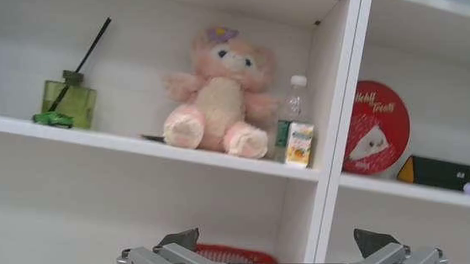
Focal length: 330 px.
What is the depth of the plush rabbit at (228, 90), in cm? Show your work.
True size ≈ 22.1 cm
Edges: (165, 81), (273, 98)
Size in the image = √((273 - 165)² + (98 - 81)²) = 109 px
Distance = focal length × true size / size in the image = 330 × 22.1 / 109 = 66.9 cm
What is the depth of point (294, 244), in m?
0.652
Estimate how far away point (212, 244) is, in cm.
79.3
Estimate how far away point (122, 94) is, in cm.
74.4
